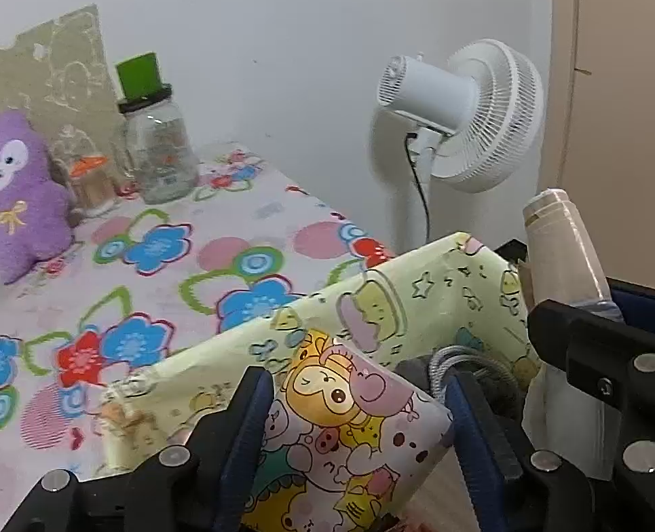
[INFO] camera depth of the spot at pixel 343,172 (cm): 82
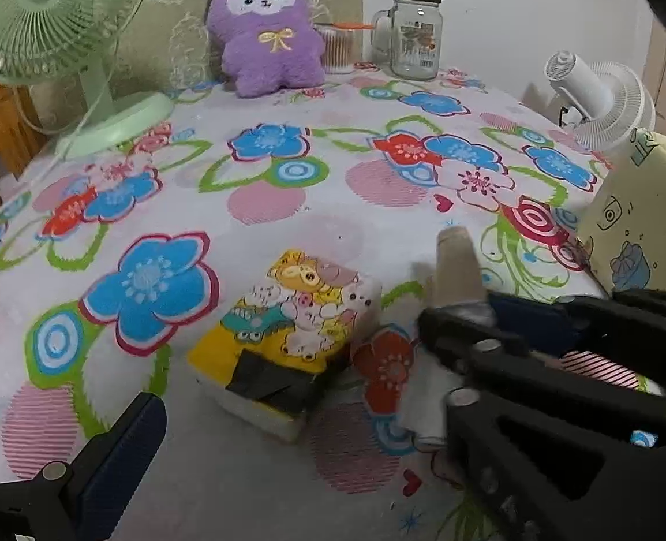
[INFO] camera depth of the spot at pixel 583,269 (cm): 19
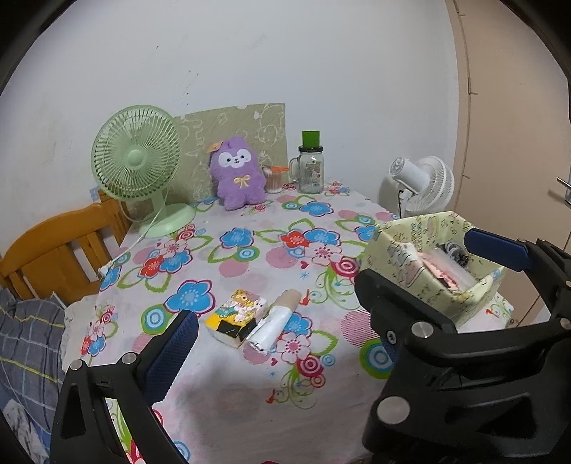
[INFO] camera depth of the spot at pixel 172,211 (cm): 55
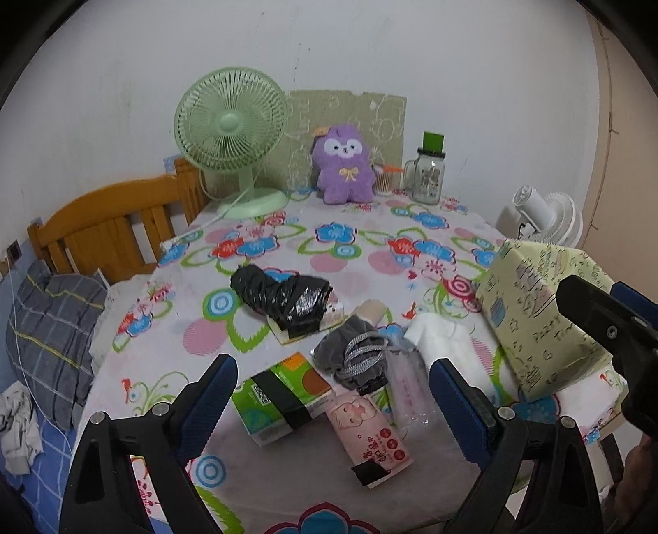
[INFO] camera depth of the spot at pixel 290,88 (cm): 49
